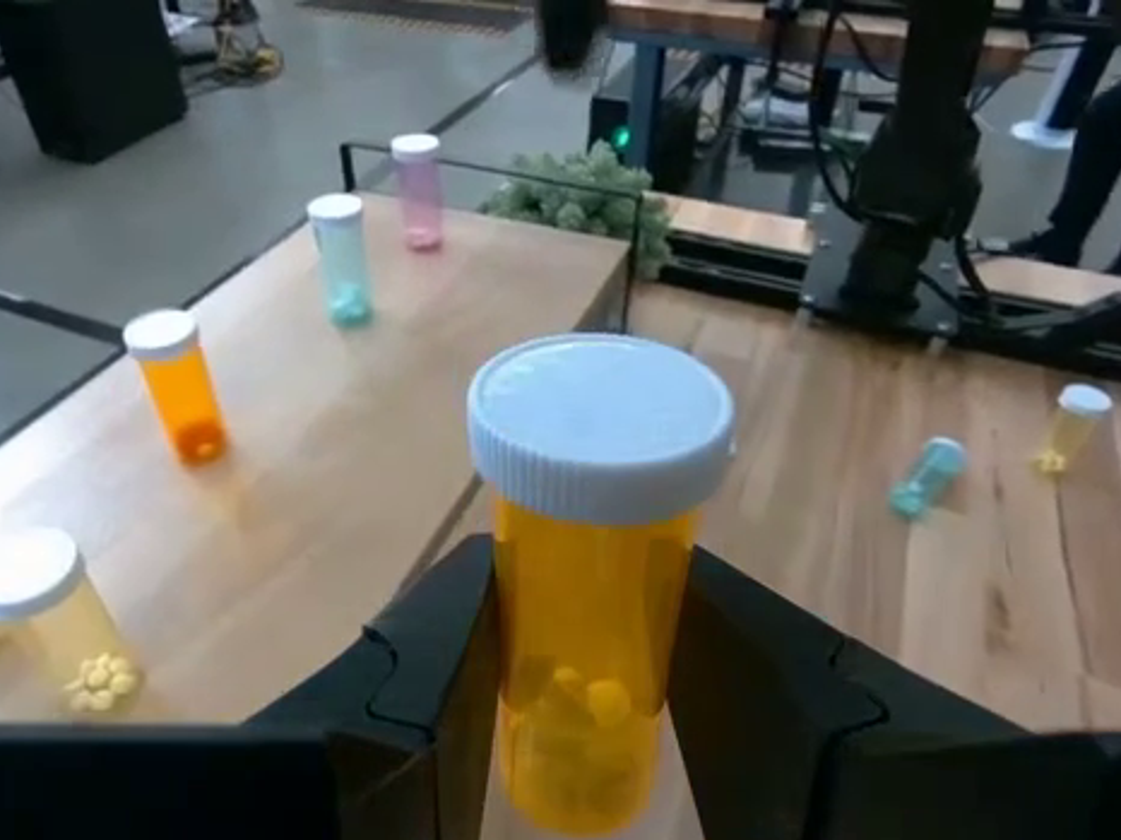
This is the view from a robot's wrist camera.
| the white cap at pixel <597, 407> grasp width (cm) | 2.8 |
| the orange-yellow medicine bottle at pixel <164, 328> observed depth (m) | 0.291 |
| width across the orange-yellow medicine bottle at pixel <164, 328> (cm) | 2.3 |
